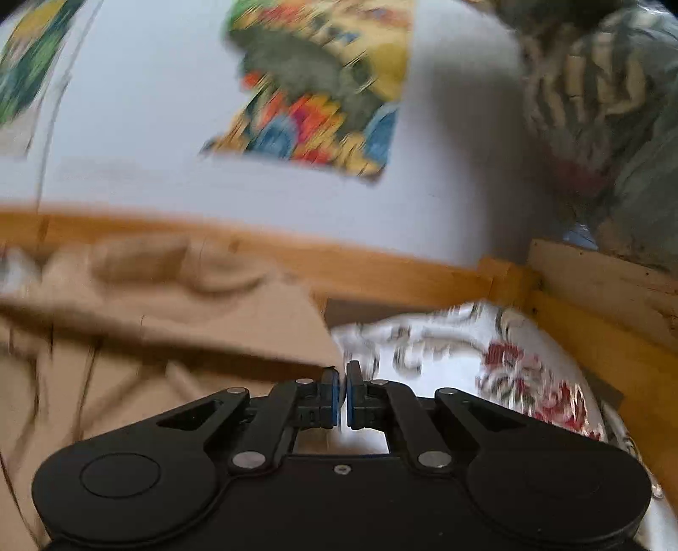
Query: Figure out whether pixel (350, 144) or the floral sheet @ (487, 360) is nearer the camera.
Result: The closer one is the floral sheet @ (487, 360).
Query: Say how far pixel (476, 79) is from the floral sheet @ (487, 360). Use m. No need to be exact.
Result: Close to 0.41 m.
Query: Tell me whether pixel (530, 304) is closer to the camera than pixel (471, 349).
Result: No.
